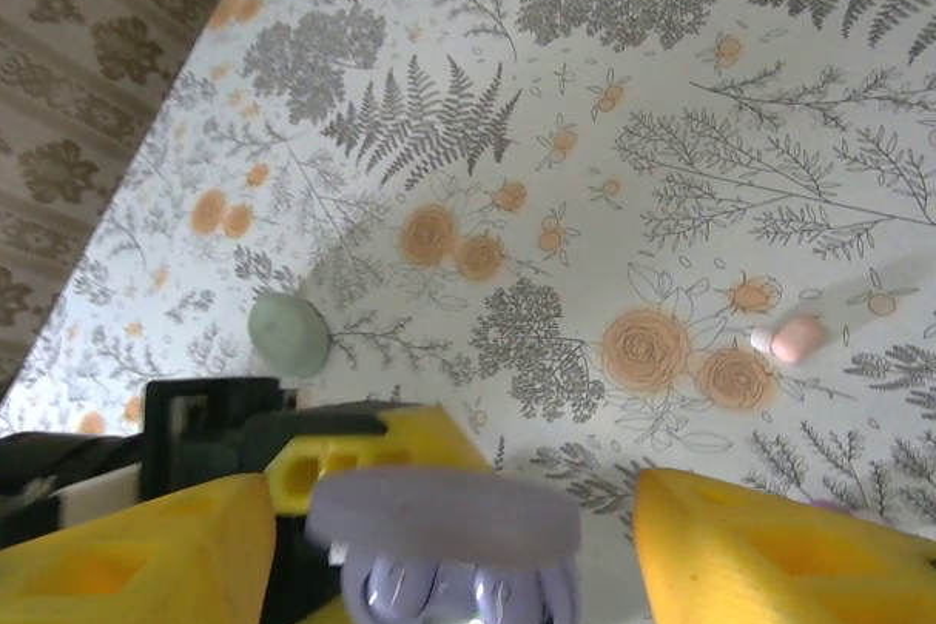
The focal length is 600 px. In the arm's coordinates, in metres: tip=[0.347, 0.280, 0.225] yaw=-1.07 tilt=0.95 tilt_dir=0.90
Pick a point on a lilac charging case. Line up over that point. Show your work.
Lilac charging case: pixel (458, 523)
Where the gripper would land: (522, 506)
Error right in the picture ≈ -0.010 m
Error up in the picture ≈ -0.003 m
Picture right, in the arm's axes = (cos(yaw), sin(yaw)) = (cos(-1.07), sin(-1.07)) = (0.480, -0.877)
Picture up, in the arm's axes = (-sin(yaw), cos(yaw)) = (0.877, 0.480)
Move = error right · picture right + error up · picture up = -0.010 · (0.480, -0.877) + (-0.003) · (0.877, 0.480) = (-0.007, 0.007) m
Goal = tip + move = (0.347, 0.280) + (-0.007, 0.007) = (0.340, 0.287) m
Length of the move = √((-0.007)² + 0.007²) = 0.010 m
Lined up already (within 0.02 m)? 0.010 < 0.02, so yes
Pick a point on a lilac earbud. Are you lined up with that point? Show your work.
Lilac earbud: pixel (509, 595)
Where the gripper would land: (522, 506)
Error right in the picture ≈ -0.015 m
Error up in the picture ≈ -0.018 m
Picture right, in the arm's axes = (cos(yaw), sin(yaw)) = (cos(-1.07), sin(-1.07)) = (0.480, -0.877)
Picture up, in the arm's axes = (-sin(yaw), cos(yaw)) = (0.877, 0.480)
Move = error right · picture right + error up · picture up = -0.015 · (0.480, -0.877) + (-0.018) · (0.877, 0.480) = (-0.023, 0.005) m
Goal = tip + move = (0.347, 0.280) + (-0.023, 0.005) = (0.324, 0.285) m
Length of the move = √((-0.023)² + 0.005²) = 0.024 m
Lined up (within 0.02 m)? 0.024 ≥ 0.02, so no
